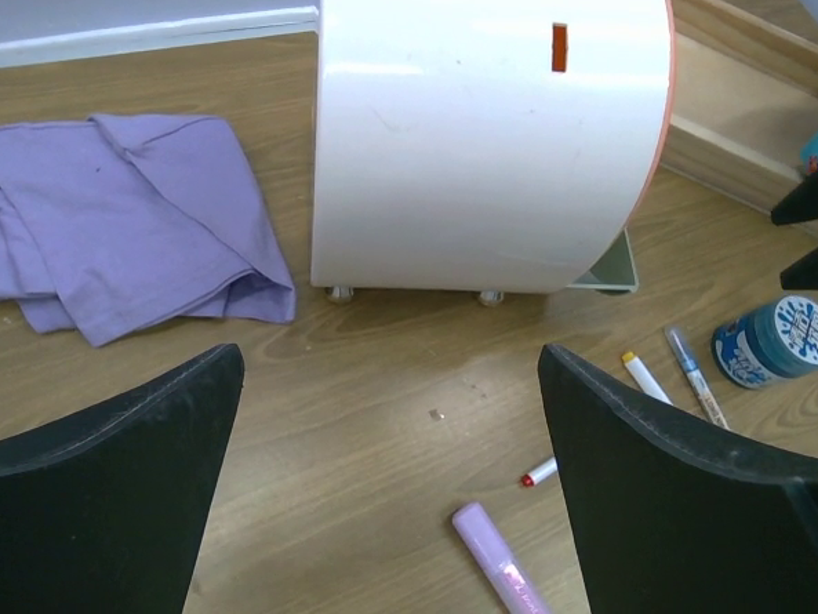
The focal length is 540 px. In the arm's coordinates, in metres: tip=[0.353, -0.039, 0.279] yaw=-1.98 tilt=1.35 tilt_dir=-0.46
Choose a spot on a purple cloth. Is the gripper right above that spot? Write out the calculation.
Purple cloth: at (115, 224)
Going straight down, the gripper lands at: (331, 483)
Gap right in the image ≈ -0.167 m
Gap up in the image ≈ 0.166 m
Image right, in the arm's axes = (cos(yaw), sin(yaw)) = (cos(-1.98), sin(-1.98)) = (-0.398, -0.917)
Image up, in the arm's axes = (-sin(yaw), cos(yaw)) = (0.917, -0.398)
Move = gap right * image right + gap up * image up = -0.167 * (-0.398, -0.917) + 0.166 * (0.917, -0.398) = (0.219, 0.087) m
New position = tip + move = (0.353, -0.039) + (0.219, 0.087) = (0.572, 0.048) m
Length of the move = sqrt(0.219^2 + 0.087^2) = 0.236 m
Lined up (within 0.02 m)? 0.236 >= 0.02, so no
